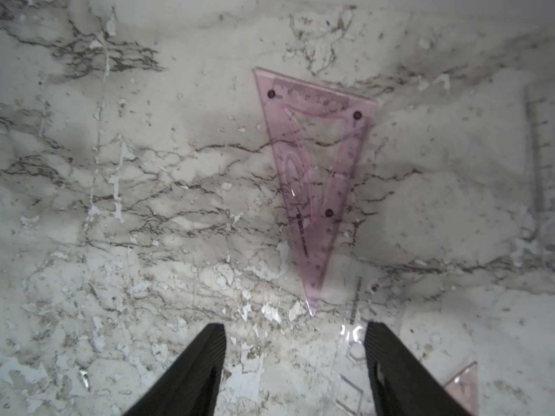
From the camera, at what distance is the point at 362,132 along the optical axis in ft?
0.391

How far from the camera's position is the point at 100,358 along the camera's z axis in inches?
6.26

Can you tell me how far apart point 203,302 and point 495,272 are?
0.162 metres

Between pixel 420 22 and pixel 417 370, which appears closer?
pixel 417 370

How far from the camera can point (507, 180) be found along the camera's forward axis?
0.364 feet

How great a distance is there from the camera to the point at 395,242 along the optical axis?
0.123 metres

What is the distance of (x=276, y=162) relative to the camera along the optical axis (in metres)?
0.129

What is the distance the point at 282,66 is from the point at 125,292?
0.157 m

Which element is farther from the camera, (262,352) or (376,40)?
(262,352)

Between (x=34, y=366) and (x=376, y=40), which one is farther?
(x=34, y=366)

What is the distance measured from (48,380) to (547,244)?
311 millimetres

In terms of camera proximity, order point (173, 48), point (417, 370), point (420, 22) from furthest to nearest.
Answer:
point (173, 48) → point (420, 22) → point (417, 370)

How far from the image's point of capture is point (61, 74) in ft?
0.474

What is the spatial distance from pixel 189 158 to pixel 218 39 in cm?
6.2

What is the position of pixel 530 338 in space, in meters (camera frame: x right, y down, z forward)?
(0.133, 0.064, 0.116)

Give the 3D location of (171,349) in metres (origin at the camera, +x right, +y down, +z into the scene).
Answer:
(-0.066, 0.082, 0.150)

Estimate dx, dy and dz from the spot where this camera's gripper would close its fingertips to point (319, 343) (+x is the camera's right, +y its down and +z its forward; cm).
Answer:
(1.9, 2.3, 3.9)

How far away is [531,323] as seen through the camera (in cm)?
11.5

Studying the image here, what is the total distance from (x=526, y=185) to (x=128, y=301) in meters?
0.231

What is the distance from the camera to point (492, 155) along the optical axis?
11.1cm

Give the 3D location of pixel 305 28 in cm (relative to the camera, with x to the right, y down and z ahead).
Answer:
(1.5, -8.7, 12.0)

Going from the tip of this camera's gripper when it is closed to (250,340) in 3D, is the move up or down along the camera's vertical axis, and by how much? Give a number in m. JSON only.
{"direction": "down", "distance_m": 0.024}

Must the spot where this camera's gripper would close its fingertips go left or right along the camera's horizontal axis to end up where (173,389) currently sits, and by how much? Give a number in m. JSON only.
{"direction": "left", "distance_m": 0.033}

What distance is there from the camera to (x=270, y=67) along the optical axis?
0.409 feet

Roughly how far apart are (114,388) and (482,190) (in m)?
0.247

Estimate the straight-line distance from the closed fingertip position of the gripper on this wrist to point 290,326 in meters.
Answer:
0.044

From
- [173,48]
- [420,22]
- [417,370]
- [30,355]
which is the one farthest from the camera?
[30,355]
